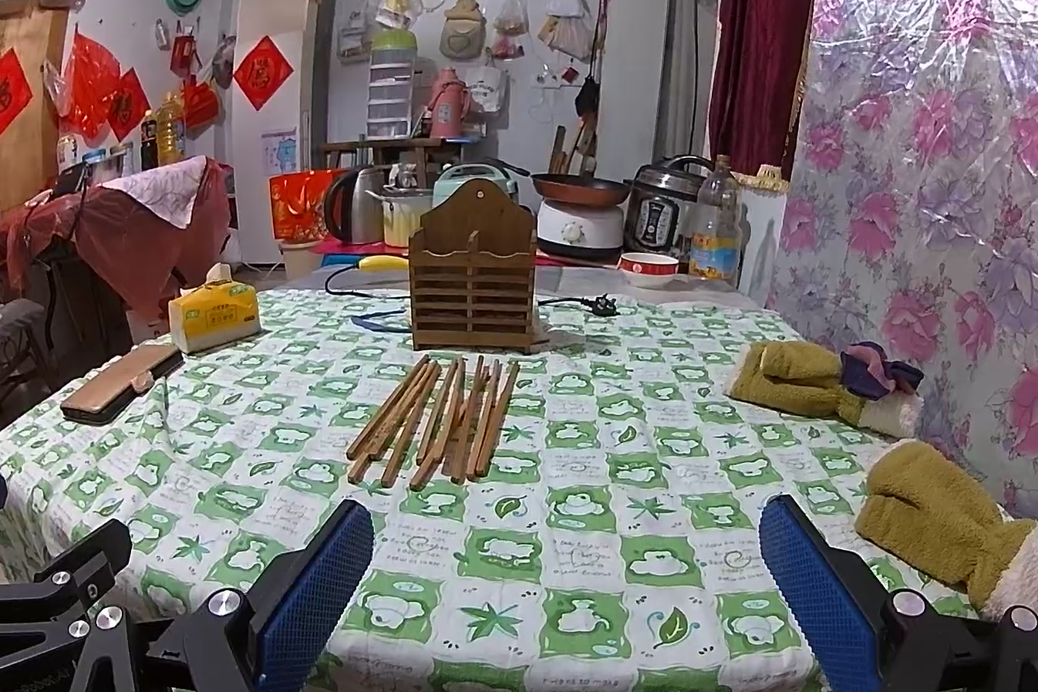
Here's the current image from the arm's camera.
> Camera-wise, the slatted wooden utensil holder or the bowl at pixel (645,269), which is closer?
the slatted wooden utensil holder
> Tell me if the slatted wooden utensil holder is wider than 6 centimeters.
yep
